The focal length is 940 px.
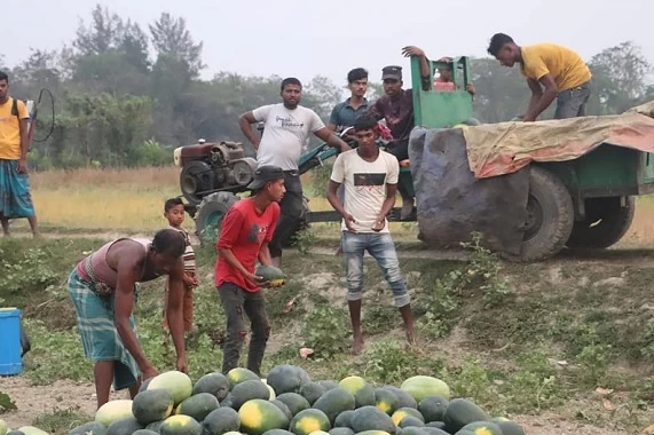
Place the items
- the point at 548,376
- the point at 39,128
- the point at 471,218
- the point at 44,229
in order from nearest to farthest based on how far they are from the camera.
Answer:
the point at 548,376, the point at 471,218, the point at 44,229, the point at 39,128

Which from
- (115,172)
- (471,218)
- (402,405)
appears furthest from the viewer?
(115,172)

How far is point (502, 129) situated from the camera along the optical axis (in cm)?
888

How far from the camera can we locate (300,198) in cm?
1001

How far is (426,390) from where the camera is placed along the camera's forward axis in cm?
492

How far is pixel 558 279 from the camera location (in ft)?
28.8

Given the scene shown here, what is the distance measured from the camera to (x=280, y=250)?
403 inches

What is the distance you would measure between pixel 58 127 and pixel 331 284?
2619cm

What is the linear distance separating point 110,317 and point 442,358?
325 centimetres

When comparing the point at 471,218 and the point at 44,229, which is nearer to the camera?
the point at 471,218

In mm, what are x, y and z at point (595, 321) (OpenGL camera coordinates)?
(2314, -896, -8148)

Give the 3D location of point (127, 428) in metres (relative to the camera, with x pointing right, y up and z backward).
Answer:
(-0.93, -0.98, -4.32)

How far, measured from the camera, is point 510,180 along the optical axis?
350 inches

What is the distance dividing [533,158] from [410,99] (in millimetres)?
1694

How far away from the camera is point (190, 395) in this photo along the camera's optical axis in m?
4.45

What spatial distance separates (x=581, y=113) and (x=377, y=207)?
2.82m

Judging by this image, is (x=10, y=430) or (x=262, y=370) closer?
(x=10, y=430)

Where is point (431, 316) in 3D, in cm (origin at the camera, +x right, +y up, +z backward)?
(98, -93, -883)

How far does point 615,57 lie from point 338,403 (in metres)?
41.4

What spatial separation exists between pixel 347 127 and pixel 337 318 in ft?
7.12

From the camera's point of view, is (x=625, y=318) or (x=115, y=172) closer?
(x=625, y=318)

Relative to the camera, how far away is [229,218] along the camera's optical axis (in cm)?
675

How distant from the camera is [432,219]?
9242 mm
